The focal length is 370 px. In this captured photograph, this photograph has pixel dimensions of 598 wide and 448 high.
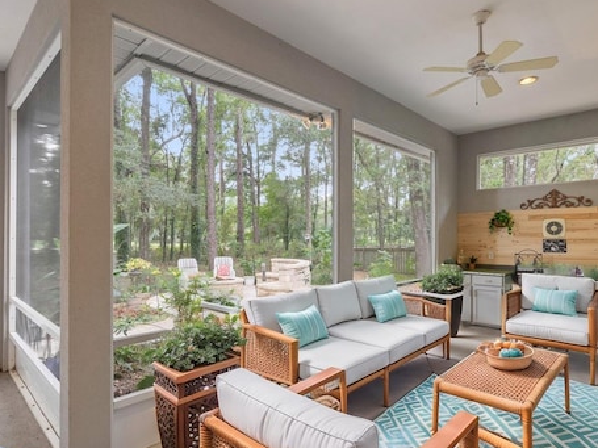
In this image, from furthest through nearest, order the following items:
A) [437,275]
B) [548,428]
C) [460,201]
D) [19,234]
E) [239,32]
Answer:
[460,201] > [437,275] > [19,234] > [239,32] > [548,428]

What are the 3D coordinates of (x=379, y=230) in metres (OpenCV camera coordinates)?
(1.05, 0.09, 4.74)

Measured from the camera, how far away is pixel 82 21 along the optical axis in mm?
2220

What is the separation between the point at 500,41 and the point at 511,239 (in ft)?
10.9

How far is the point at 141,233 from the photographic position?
2686mm

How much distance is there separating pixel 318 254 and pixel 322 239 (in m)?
0.16

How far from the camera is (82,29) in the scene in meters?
2.21

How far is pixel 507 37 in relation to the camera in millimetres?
3185

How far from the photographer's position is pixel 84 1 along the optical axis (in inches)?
88.2

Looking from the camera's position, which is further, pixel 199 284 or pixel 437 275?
pixel 437 275

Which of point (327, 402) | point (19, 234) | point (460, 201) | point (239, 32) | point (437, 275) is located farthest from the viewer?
point (460, 201)

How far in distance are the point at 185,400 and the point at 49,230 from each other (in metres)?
1.75

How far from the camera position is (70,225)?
2.14 meters

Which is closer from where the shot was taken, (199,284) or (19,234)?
(199,284)

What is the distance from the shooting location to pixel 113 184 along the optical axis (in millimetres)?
2378

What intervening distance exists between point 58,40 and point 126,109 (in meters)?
0.59

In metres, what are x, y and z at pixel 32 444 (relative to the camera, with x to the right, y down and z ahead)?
(-1.78, 1.49, 2.56)

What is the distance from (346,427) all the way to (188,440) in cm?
134

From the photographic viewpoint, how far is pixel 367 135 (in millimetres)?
4589

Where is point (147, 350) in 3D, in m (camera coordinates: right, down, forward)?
(-1.06, 0.90, 2.67)

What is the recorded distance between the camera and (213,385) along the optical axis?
2.23 m

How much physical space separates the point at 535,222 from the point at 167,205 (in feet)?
16.9

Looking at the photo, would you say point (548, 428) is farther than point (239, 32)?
No
